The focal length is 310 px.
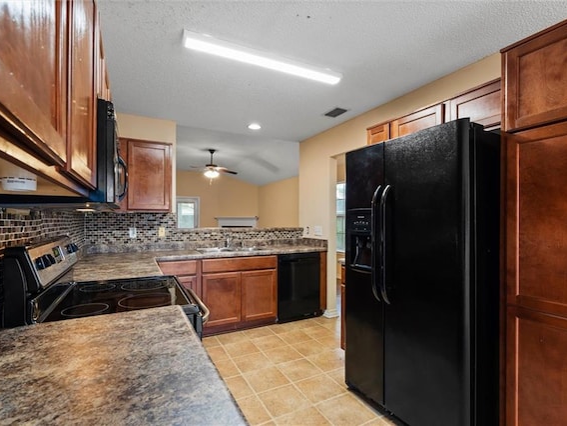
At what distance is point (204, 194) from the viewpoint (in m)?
8.83

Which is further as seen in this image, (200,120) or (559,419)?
(200,120)

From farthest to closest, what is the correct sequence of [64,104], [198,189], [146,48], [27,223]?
[198,189] → [146,48] → [27,223] → [64,104]

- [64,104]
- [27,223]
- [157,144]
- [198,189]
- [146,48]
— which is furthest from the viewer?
[198,189]

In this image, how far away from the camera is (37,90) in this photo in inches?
19.6

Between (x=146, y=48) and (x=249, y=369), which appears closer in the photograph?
(x=146, y=48)

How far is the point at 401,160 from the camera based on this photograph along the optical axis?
6.18ft

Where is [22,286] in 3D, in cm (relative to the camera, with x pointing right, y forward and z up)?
(-100, 122, -28)

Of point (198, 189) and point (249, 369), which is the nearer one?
point (249, 369)

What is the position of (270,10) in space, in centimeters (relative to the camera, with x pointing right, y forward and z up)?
(-8, 178, 116)

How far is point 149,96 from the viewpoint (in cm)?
302

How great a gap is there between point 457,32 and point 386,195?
1.15 meters

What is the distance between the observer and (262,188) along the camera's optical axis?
926cm

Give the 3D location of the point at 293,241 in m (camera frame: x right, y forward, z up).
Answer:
(0.16, 4.59, -0.42)

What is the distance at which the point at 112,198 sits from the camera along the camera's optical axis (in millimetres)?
1167

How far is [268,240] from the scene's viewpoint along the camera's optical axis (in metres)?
4.43

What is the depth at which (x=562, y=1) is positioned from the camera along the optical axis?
1.66 metres

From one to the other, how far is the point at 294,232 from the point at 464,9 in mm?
3322

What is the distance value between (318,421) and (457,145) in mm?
1841

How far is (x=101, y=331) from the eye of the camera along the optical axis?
1.10m

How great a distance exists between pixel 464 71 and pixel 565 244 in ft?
5.60

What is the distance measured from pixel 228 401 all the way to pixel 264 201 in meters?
8.46

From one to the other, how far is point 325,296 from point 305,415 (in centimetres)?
212
